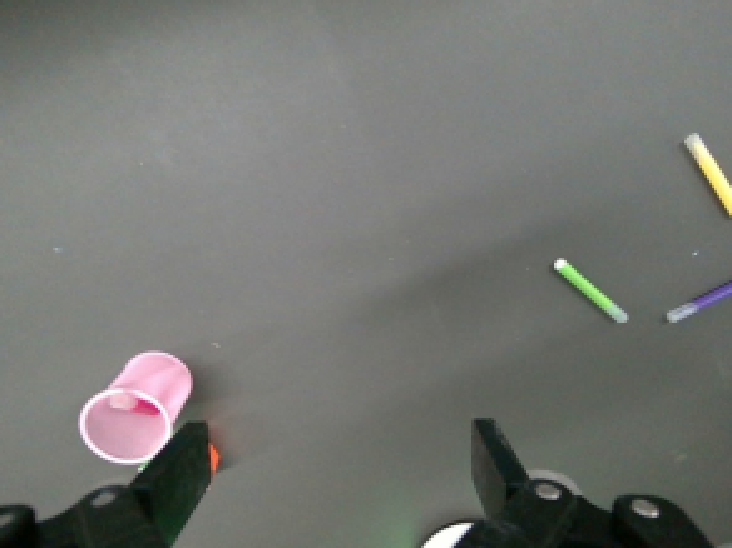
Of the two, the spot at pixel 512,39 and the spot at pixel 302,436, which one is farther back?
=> spot at pixel 302,436
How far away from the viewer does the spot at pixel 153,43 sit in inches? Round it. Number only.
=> 18
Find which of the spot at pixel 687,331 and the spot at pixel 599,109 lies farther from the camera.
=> spot at pixel 687,331
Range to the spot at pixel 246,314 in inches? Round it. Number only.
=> 21
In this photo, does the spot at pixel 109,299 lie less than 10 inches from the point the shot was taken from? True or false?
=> false
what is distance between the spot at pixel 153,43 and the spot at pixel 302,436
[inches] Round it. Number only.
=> 19
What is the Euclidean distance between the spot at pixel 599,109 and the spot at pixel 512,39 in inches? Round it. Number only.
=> 5
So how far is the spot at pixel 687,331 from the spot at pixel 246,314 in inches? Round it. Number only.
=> 23
